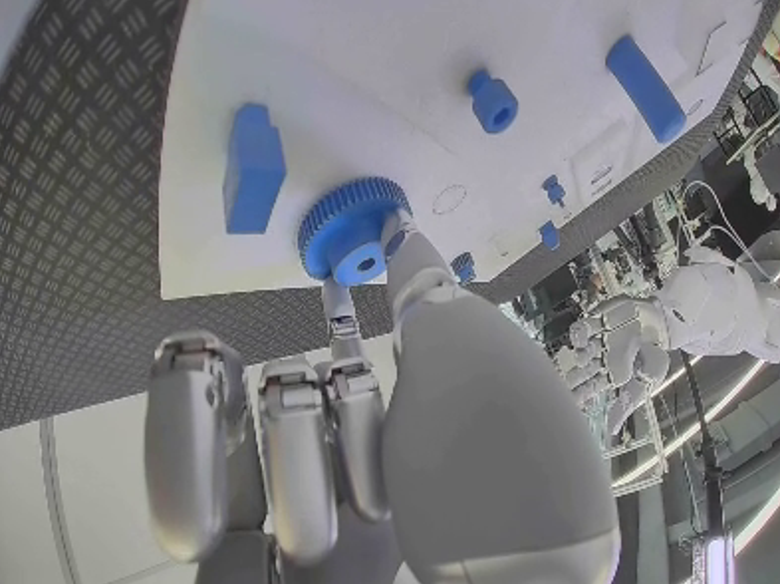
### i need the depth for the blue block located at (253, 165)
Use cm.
Approximately 5.3 cm.

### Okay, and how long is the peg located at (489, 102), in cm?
Approximately 1.9 cm.

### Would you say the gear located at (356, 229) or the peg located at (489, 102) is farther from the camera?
The gear.

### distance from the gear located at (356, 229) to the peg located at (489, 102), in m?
Approximately 0.070 m.

